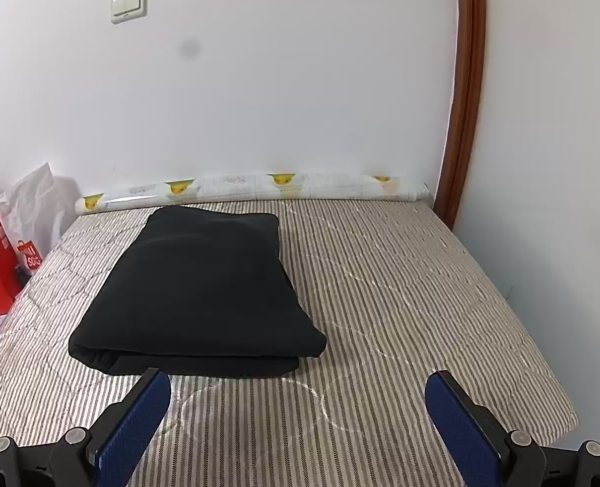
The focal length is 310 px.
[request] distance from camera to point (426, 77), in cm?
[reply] 59.9 cm
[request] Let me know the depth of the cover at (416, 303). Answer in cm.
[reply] 42.6 cm
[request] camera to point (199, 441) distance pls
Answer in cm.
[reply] 24.7 cm
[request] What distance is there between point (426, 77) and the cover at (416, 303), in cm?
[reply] 52.8 cm
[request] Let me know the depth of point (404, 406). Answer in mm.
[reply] 289 mm
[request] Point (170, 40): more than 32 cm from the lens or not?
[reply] yes
